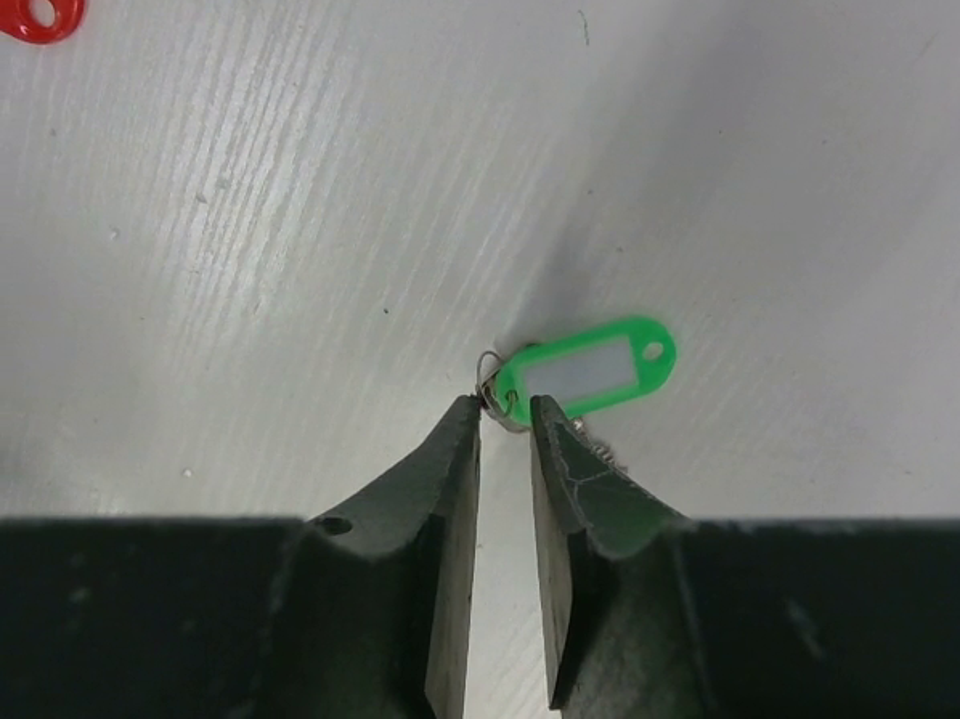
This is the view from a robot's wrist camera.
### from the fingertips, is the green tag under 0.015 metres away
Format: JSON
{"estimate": false}

